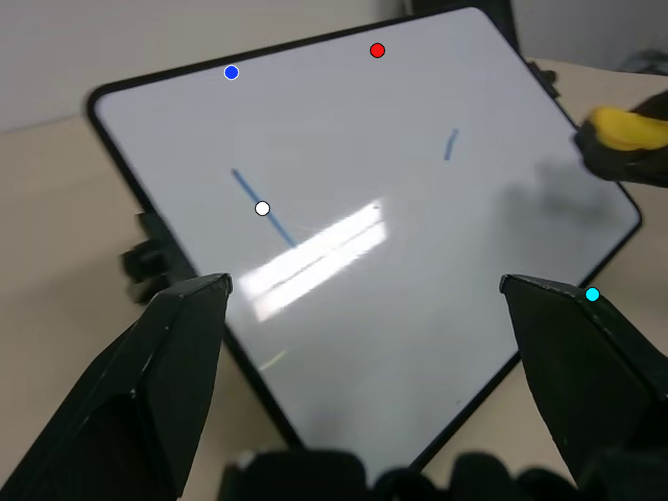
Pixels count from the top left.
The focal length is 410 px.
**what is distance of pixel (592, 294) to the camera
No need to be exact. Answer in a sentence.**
The z-distance from the camera to pixel (592, 294) is 0.08 meters.

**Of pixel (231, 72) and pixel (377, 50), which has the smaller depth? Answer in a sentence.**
From the camera's viewpoint, the closer of pixel (231, 72) and pixel (377, 50) is pixel (231, 72).

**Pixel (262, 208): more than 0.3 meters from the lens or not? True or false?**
False

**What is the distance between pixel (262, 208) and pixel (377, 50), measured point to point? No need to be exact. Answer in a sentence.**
Measured point to point, pixel (262, 208) and pixel (377, 50) are 0.13 meters apart.

